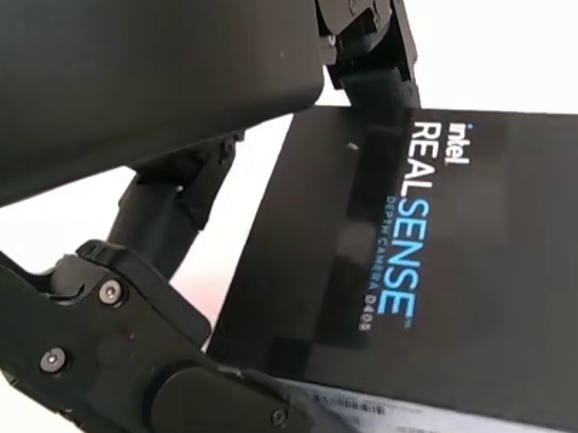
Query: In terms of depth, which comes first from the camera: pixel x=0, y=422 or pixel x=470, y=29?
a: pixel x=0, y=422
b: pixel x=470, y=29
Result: a
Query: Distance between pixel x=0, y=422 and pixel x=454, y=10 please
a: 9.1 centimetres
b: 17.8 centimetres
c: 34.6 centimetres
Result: c
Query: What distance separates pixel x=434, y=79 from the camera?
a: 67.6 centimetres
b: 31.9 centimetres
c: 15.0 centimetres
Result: b
